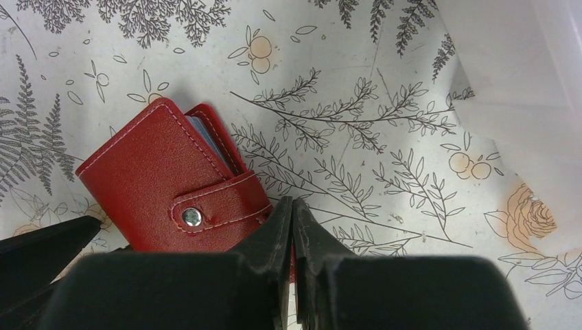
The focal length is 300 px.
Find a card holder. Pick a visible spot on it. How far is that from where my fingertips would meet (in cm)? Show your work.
Where the fingertips would meet: at (292, 205), depth ≈ 14.9 cm
Card holder: at (178, 192), depth ≈ 14.0 cm
Forward = object depth − fingertip depth = 14.0 − 14.9 = -0.9 cm
Right of the fingertips ≈ -5.4 cm
Down from the fingertips ≈ -0.7 cm
Distance = √(forward² + right² + down²) = √((-0.9)² + (-5.4)² + (-0.7)²) = 5.5 cm
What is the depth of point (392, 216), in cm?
14.6
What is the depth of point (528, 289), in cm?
14.4
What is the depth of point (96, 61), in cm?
15.1
